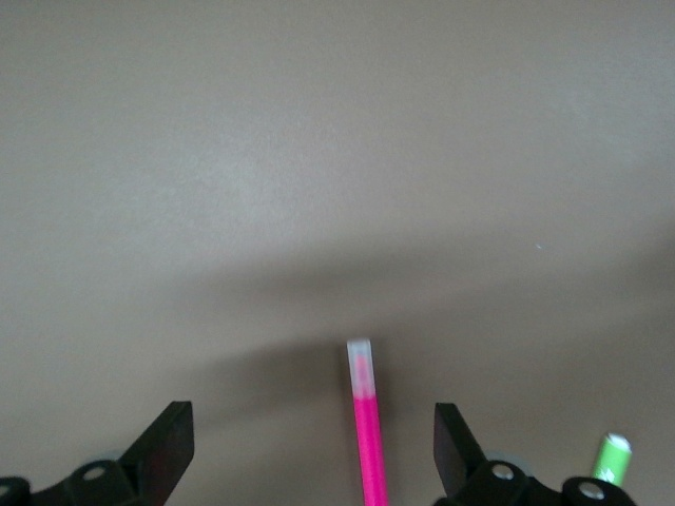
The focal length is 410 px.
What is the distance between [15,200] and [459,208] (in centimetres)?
26.3

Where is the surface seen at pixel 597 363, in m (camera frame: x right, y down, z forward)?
(0.182, 0.075, 0.287)

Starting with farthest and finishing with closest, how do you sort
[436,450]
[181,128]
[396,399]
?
1. [396,399]
2. [181,128]
3. [436,450]

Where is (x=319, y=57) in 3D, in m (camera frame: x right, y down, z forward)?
(-0.013, -0.119, 0.241)

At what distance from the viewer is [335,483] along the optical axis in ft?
0.89

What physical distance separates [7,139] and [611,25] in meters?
0.37

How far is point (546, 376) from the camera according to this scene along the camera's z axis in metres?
0.28

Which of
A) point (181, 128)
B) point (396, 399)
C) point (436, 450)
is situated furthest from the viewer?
point (396, 399)

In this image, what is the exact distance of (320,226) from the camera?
0.841ft

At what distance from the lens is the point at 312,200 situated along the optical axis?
0.832ft

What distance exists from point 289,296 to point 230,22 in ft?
0.54

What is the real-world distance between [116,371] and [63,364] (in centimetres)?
3.0

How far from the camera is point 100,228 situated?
0.24 m

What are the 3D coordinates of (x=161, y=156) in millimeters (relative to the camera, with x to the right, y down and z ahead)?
(-104, -59, 236)

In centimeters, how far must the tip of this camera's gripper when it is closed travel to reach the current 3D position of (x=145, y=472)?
6.7

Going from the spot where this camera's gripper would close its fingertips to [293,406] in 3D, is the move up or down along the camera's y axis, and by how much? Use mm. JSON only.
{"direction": "down", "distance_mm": 34}

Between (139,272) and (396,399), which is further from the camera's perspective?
(396,399)

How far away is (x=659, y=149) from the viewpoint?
275 millimetres

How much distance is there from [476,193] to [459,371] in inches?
4.73

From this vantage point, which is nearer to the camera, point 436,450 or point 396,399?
point 436,450

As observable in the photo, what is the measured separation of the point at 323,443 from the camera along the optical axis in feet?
0.88

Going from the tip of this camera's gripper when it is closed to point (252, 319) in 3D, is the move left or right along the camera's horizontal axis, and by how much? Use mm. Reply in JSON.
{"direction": "left", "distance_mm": 45}

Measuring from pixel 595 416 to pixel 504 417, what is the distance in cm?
6.9

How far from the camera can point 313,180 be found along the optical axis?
251 mm

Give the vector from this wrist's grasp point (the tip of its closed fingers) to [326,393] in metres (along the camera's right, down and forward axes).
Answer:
(0.001, 0.027, 0.103)

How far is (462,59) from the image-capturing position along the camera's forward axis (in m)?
0.25
